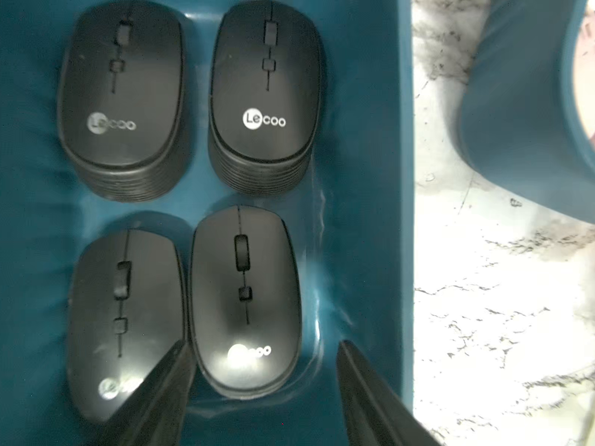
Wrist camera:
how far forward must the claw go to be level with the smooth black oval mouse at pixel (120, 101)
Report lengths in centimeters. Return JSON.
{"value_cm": 5.7}
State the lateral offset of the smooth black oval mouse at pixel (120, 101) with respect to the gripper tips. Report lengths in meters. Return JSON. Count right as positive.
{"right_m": -0.066}
